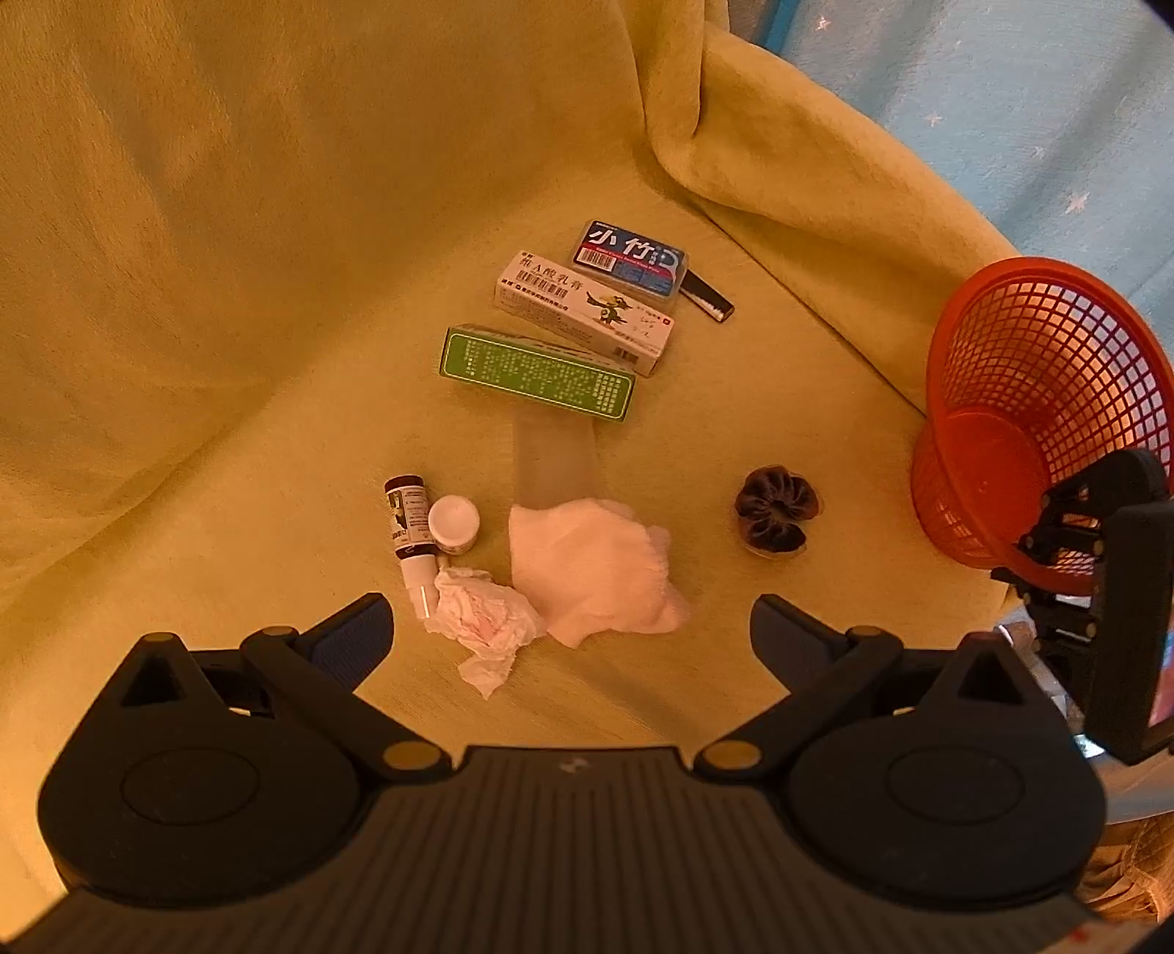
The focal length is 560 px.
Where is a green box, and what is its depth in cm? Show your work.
Location: (560, 376)
Edge pixels: (444, 345), (631, 394)
Span in the image = √((631 − 444)² + (394 − 345)²) = 193 px
Actual span ≈ 11.0 cm
Depth = focal length × actual span ÷ span in the image = 560 × 11.0 ÷ 193 = 31.9 cm
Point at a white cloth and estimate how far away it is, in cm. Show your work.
Location: (588, 564)
Edge pixels: (514, 581), (667, 557)
Span in the image = √((667 − 514)² + (581 − 557)²) = 155 px
Actual span ≈ 8.2 cm
Depth = focal length × actual span ÷ span in the image = 560 × 8.2 ÷ 155 = 29.6 cm
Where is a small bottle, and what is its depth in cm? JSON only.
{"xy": [405, 492], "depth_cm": 30.0}
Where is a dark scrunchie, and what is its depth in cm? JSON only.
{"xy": [776, 498], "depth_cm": 33.0}
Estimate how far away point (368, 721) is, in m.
0.068
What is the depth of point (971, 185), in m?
0.364
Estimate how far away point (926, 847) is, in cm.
3.9
